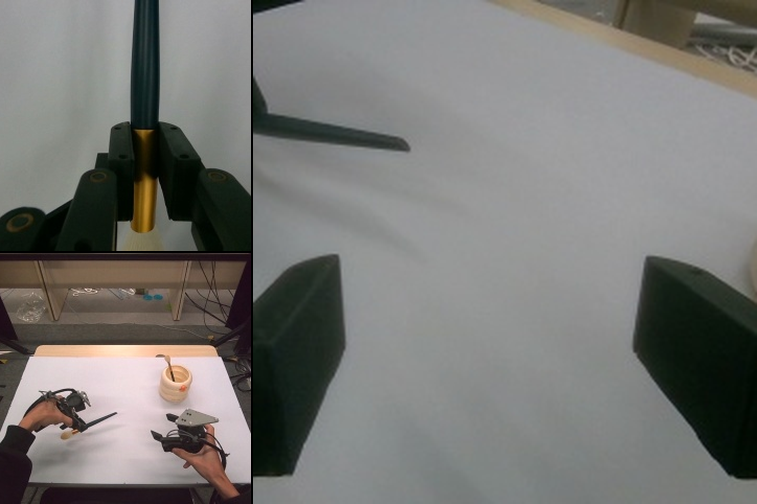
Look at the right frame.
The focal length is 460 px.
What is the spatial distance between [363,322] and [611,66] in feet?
1.105

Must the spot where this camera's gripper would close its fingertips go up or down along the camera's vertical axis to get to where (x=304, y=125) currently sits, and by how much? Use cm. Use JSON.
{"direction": "up", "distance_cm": 7.8}

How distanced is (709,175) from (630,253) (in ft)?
0.335

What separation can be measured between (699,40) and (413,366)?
7.913ft

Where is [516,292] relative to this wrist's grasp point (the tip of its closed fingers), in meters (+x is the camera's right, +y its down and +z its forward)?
(0.011, 0.014, 0.122)

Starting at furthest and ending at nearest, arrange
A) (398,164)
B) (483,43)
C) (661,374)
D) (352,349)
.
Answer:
(483,43), (398,164), (352,349), (661,374)

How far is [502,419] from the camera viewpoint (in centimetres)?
18.8

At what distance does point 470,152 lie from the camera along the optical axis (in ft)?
1.041

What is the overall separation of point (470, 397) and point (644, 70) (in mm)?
353

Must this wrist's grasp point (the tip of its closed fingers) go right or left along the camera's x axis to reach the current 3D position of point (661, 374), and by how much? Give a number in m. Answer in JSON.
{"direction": "right", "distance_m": 0.037}

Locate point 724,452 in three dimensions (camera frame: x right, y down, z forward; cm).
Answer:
(3.6, 3.3, 8.1)

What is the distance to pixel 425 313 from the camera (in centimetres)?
22.0

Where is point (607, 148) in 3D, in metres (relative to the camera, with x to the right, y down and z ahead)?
(0.071, -0.074, 0.334)

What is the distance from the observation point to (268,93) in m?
0.351

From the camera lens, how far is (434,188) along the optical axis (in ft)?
0.939

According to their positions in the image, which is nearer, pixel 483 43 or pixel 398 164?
pixel 398 164

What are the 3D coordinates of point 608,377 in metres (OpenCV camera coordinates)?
(0.045, 0.055, 0.207)

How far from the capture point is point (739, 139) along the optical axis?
35.5 cm

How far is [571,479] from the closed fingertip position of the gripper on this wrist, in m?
0.105

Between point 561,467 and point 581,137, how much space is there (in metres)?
0.234

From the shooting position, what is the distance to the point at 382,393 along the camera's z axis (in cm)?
18.9

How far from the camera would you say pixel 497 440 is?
182mm

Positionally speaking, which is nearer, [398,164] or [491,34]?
[398,164]

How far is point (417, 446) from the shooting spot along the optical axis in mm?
176

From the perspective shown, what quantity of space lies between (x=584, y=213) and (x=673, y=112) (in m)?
0.153

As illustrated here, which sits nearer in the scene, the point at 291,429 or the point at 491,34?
the point at 291,429

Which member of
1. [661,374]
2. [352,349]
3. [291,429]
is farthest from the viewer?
[352,349]
